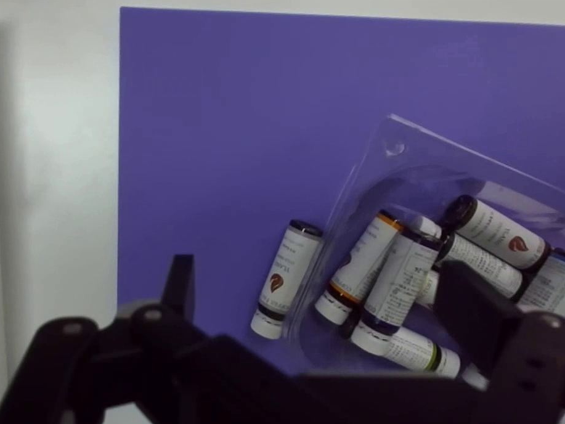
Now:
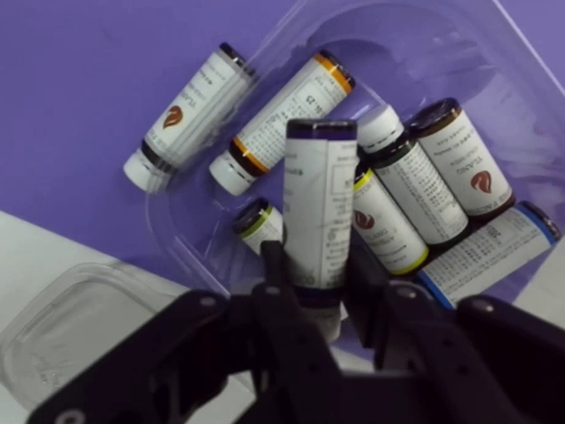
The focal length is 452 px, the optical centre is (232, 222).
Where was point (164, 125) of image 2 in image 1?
[272, 289]
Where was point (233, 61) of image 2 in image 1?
[302, 231]
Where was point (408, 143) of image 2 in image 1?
[450, 237]
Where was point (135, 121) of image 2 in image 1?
[245, 290]
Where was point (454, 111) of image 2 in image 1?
[472, 204]
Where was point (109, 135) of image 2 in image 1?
[230, 306]
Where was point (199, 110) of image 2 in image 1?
[293, 272]
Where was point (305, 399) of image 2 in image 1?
on the gripper
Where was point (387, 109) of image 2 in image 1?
[423, 218]
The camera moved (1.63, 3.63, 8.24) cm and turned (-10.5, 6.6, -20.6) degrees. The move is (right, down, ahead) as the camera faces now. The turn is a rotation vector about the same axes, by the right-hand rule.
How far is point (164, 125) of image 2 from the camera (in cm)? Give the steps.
Same point in image 1: (272, 289)
Lens distortion: small
Corrected for the turn = (272, 289) rotated by (10.5, -6.6, 20.6) degrees = (210, 208)
Parallax in y = 208 - 125 = 83 px
Pixels from centre = 208 - 222 = -14 px
Depth = (focal length × move down - pixels from centre × move ahead) / parallax = (452 × 3.63 - (-14) × 8.24) / 83 = (1640.76 - (-115.36)) / 83 = 1756.12 / 83 = 21.2 cm
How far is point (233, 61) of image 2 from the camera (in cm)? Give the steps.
Same point in image 1: (302, 231)
Lens distortion: small
Corrected for the turn = (302, 231) rotated by (10.5, -6.6, 20.6) degrees = (258, 164)
Parallax in y = 164 - 61 = 103 px
Pixels from centre = 164 - 222 = -58 px
Depth = (focal length × move down - pixels from centre × move ahead) / parallax = (452 × 3.63 - (-58) × 8.24) / 103 = (1640.76 - (-477.92)) / 103 = 2118.68 / 103 = 20.6 cm
